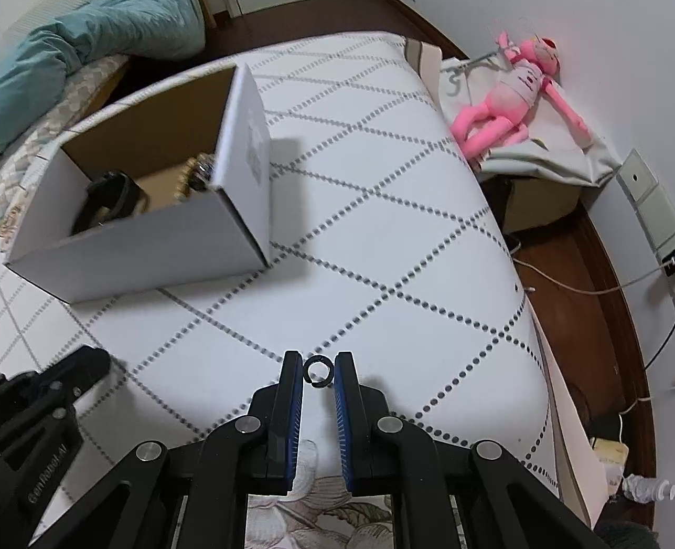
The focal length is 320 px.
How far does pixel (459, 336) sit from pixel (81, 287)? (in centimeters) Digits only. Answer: 23.4
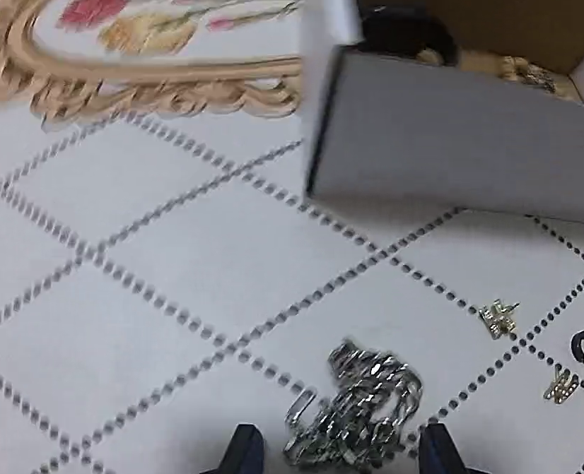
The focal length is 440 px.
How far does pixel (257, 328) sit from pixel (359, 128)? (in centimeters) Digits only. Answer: 6.9
